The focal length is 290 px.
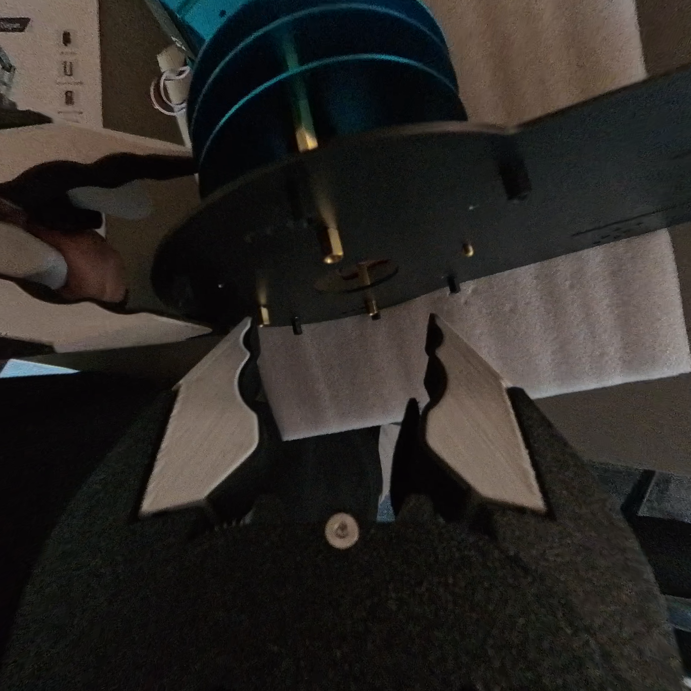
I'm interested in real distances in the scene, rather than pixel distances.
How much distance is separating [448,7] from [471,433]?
0.24m

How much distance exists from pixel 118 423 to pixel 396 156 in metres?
0.26

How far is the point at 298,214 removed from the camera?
0.07 m

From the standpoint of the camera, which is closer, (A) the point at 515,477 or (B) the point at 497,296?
(A) the point at 515,477

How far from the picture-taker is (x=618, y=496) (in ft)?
3.85

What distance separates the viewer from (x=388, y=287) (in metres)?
0.16

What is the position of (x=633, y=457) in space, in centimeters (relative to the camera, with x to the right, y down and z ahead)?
(18.9, 7.4, 19.1)

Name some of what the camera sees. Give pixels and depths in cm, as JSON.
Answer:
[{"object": "paper sheet", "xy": [48, 56], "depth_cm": 24.2}]

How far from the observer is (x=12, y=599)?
0.14 meters

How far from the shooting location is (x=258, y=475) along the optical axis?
7.2 centimetres

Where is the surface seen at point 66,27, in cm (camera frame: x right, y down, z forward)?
(-22.5, -25.7, 23.4)

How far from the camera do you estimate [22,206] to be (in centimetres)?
13.6

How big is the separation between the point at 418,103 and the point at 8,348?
187mm

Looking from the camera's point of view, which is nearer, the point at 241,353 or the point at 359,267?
the point at 241,353

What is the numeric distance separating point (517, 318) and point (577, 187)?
0.361ft

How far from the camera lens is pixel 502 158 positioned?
0.07 metres

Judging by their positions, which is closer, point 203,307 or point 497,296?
point 203,307

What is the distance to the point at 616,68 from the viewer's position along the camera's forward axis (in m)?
0.16
